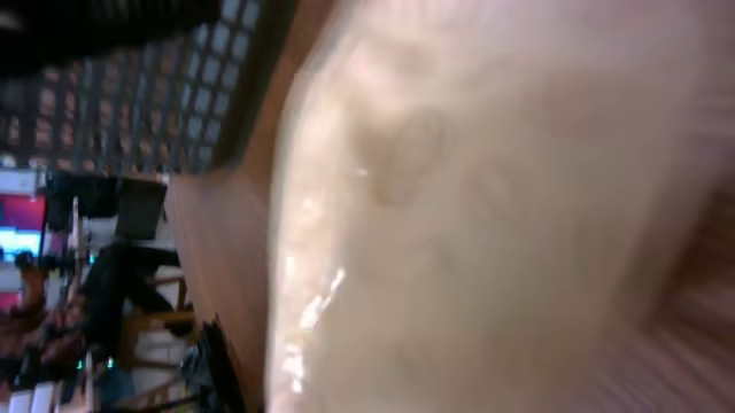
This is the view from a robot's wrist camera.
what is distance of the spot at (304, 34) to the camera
40.8 centimeters.
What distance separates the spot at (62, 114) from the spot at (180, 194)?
34.7 centimeters.
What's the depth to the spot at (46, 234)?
215.5 centimeters.
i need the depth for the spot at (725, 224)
14.6 centimeters.
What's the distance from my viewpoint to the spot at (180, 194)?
70.0 centimeters.
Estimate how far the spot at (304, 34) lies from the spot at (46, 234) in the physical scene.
252.9 centimeters.
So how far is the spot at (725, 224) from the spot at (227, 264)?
48.8 centimeters.
